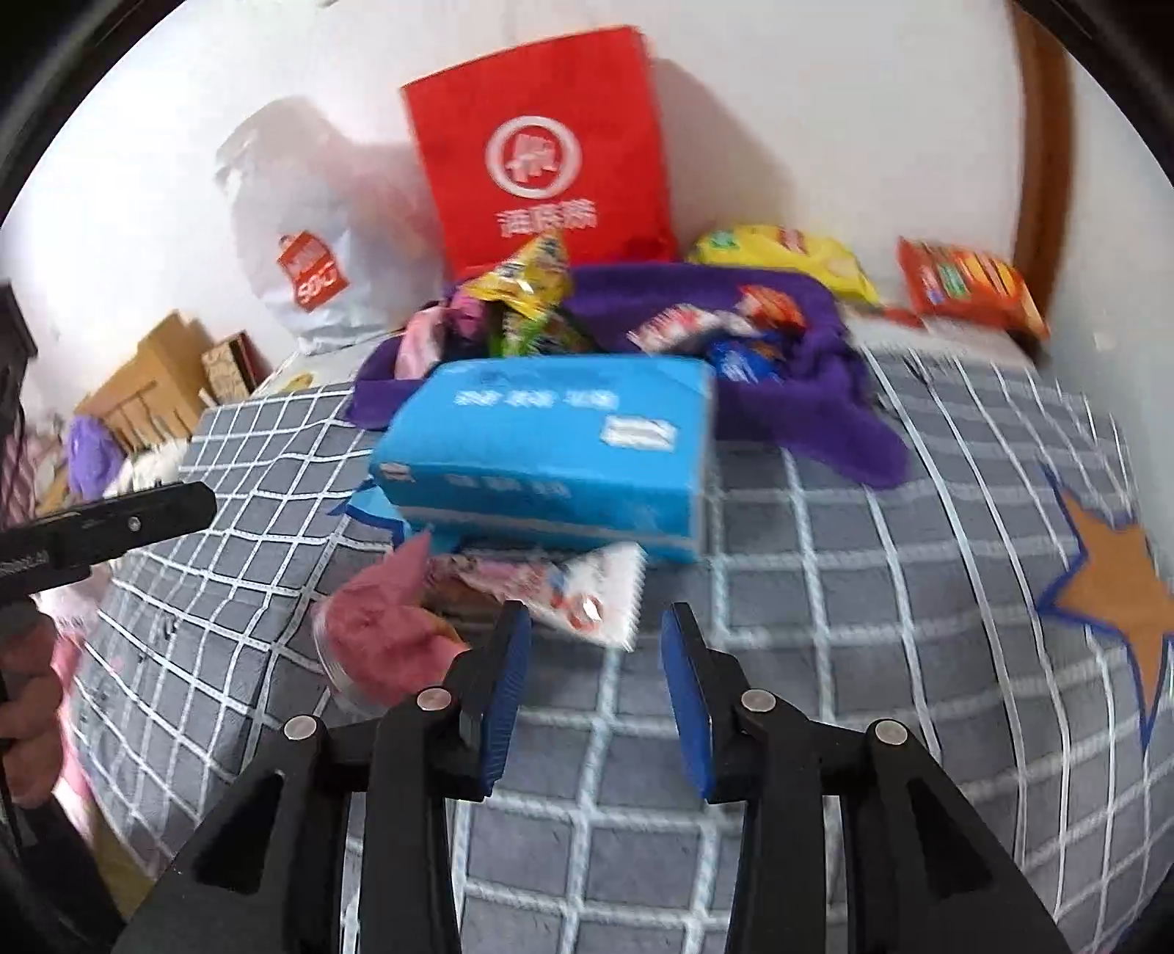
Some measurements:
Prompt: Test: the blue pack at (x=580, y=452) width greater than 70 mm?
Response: Yes.

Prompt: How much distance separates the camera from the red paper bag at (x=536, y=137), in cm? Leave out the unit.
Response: 30.1

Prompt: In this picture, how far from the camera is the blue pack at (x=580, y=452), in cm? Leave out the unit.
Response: 17.0

